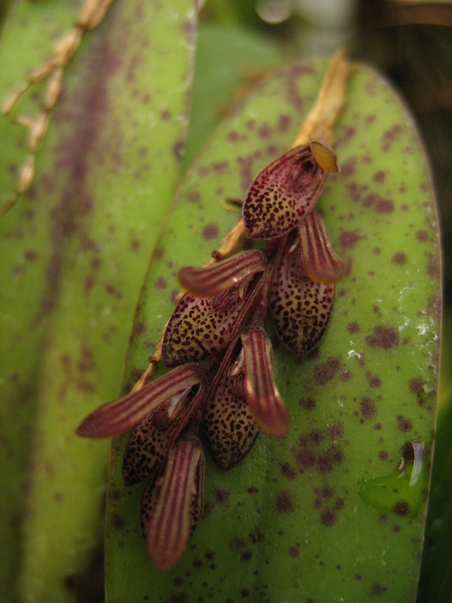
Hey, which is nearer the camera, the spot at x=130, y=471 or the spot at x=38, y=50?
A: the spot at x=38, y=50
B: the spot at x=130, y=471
B
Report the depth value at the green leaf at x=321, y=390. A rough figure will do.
0.05 m
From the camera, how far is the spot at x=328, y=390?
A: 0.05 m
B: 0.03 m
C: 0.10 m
A
